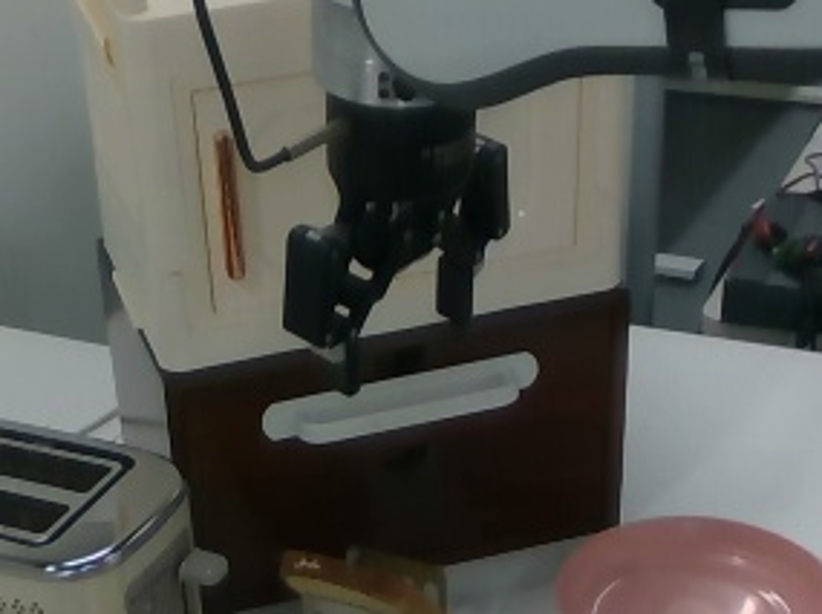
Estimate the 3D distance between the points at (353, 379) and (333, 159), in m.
0.119
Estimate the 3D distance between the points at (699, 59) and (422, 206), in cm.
27.2
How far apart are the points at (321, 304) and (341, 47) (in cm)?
12.9
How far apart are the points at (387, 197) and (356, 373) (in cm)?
10.5
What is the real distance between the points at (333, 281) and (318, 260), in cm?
1.4
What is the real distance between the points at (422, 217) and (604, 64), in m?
0.250
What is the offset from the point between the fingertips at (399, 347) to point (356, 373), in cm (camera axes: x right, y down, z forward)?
-2.7, 1.7, -3.8
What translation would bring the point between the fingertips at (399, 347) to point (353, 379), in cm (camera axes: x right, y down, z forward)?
-2.8, 2.0, -3.8
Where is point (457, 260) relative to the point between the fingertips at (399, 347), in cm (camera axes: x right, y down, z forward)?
3.2, -4.8, -0.3
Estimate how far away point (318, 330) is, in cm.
89.6
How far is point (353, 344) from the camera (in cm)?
92.3
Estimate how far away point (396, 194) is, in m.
0.870
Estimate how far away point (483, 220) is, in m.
0.971
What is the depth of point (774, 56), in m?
0.637
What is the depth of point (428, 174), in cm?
86.5
